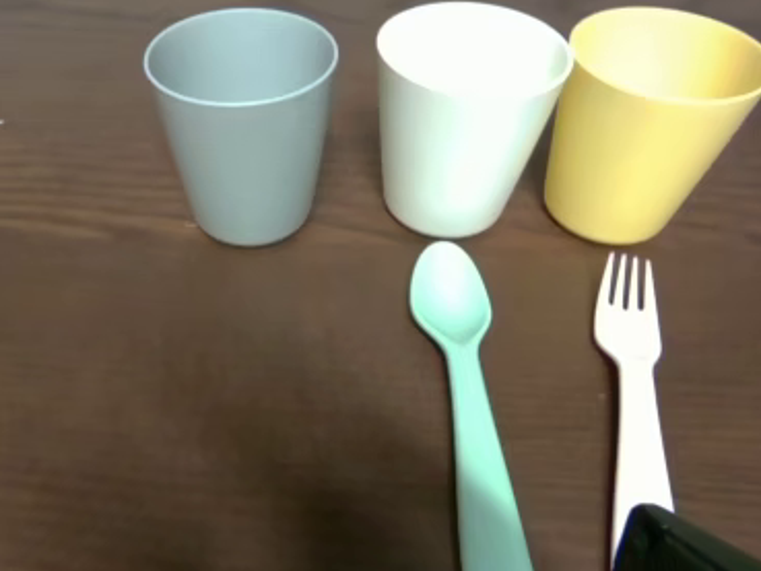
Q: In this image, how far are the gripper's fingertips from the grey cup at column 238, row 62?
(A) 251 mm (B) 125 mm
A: A
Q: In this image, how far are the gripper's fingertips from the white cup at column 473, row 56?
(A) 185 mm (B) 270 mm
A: B
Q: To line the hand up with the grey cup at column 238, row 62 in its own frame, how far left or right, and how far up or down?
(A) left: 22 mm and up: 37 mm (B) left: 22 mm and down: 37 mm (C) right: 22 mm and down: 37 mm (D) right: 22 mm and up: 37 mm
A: A
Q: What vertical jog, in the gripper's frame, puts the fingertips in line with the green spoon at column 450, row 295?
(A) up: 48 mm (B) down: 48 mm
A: B
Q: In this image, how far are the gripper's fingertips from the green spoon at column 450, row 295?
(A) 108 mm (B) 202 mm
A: B
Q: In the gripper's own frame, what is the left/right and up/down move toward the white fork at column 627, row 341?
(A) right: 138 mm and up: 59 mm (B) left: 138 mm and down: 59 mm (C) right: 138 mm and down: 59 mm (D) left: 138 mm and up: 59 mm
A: C
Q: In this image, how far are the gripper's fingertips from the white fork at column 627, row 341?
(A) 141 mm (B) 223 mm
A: B
